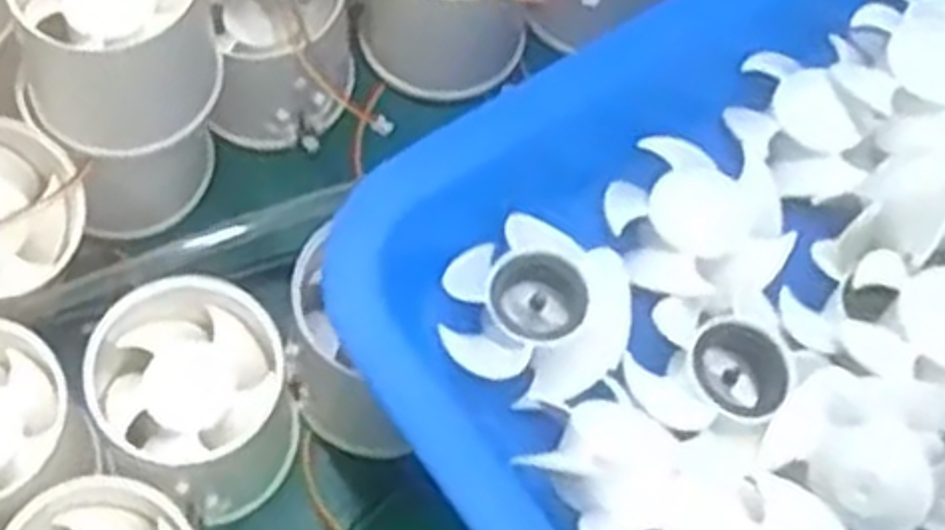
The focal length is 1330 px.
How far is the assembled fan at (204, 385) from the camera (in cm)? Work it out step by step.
Opposite edges: (202, 275), (204, 526)
Physical size ≈ 6.9 cm
Size in the image = √((204 − 202)² + (526 − 275)²) = 251 px
Distance from the camera = focal length × physical size ÷ size in the image = 1330 × 6.9 ÷ 251 = 36.6 cm
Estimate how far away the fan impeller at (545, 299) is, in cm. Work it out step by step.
Opposite edges: (437, 328), (631, 328)
Physical size ≈ 4.7 cm
Size in the image = 631 − 437 = 194 px
Distance from the camera = focal length × physical size ÷ size in the image = 1330 × 4.7 ÷ 194 = 32.2 cm
